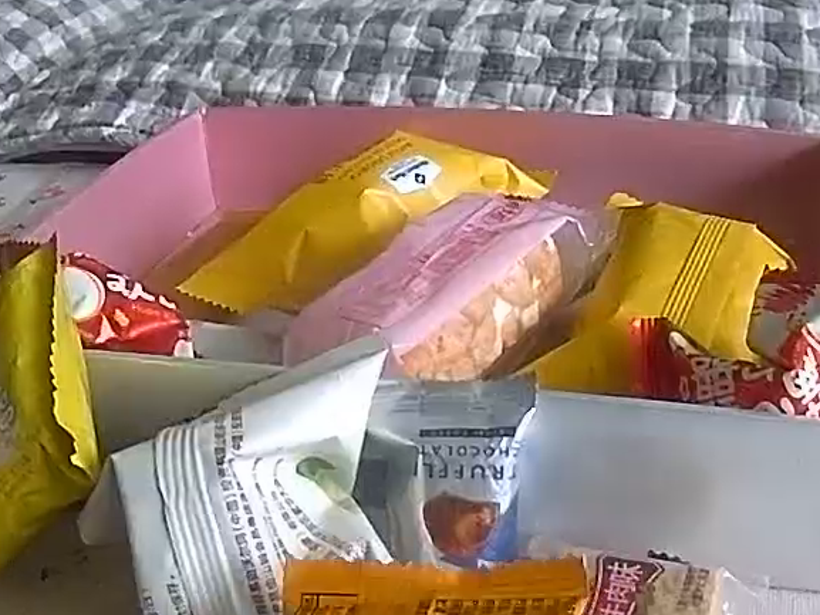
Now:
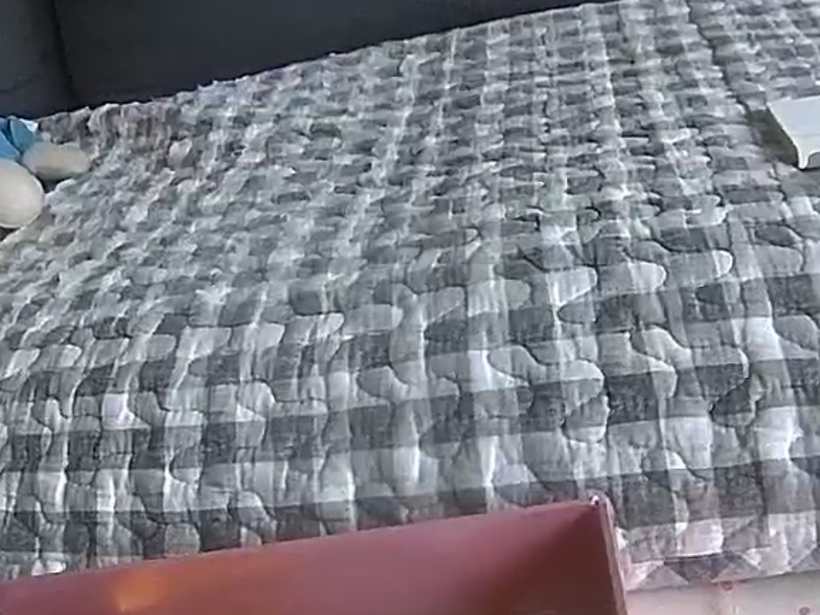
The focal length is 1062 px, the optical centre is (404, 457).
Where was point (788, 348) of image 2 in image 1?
out of view
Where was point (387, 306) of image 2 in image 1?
[658, 7]
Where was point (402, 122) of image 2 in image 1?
out of view
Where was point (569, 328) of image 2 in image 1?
[814, 41]
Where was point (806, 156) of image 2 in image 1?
out of view
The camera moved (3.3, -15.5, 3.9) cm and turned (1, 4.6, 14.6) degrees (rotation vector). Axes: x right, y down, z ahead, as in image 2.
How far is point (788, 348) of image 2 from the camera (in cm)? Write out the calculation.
Same point in image 1: out of view, so can't triangulate
Depth by eye: about 34.1 cm
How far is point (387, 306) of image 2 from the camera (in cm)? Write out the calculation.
Same point in image 1: (658, 7)
Lens distortion: too large to triangulate
Depth by eye: about 41.2 cm
